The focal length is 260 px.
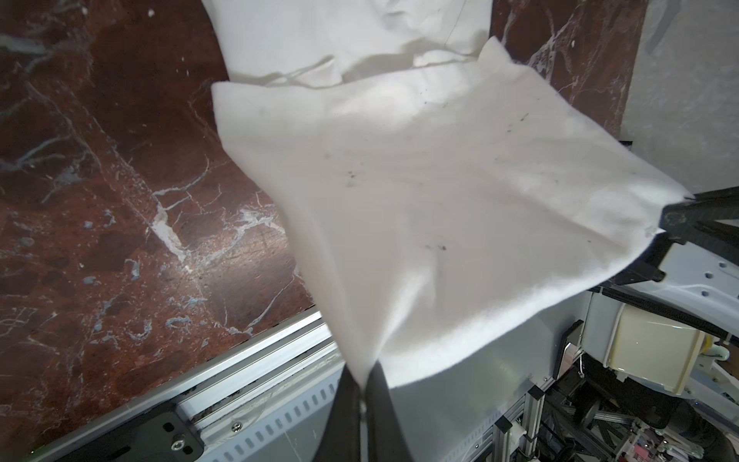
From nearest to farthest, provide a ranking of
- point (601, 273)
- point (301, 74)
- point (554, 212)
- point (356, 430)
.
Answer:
point (356, 430) < point (601, 273) < point (554, 212) < point (301, 74)

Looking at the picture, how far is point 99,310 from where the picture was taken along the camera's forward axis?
0.188 metres

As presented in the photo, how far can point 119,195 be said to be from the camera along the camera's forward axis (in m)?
0.175

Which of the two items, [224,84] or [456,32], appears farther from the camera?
[456,32]

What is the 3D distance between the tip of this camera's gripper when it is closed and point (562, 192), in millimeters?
169

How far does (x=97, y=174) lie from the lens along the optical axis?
0.166 m

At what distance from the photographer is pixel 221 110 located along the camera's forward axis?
0.175 meters

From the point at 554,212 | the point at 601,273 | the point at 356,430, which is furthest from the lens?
the point at 554,212

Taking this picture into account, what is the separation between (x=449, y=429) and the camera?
1.666 ft

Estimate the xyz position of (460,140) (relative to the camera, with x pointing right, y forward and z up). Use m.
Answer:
(0.075, 0.212, 0.068)

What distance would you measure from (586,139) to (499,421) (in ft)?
2.154

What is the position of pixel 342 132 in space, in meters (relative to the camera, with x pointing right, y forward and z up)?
(-0.020, 0.199, 0.070)

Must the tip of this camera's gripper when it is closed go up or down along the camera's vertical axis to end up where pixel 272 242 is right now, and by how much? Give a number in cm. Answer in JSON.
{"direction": "up", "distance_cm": 4.0}

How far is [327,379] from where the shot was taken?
0.310 m

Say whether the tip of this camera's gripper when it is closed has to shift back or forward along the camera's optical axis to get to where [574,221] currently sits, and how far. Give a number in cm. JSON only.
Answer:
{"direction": "forward", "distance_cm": 7.2}

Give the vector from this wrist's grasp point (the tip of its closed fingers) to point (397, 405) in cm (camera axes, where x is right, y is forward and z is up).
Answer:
(4.5, 30.3, -20.1)

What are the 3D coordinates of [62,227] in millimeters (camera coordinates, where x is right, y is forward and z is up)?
(-196, 166, 2)

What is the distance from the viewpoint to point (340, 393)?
0.078 m

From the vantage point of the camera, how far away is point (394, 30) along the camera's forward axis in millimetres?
216

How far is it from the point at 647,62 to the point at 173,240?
0.754 meters

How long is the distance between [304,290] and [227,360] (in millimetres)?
92

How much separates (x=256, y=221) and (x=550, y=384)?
886 mm

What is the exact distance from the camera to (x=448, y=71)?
231mm

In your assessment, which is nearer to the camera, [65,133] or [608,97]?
[65,133]

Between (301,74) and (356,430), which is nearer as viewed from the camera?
(356,430)

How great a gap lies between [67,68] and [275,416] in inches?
12.64

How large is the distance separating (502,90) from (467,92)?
0.098 ft
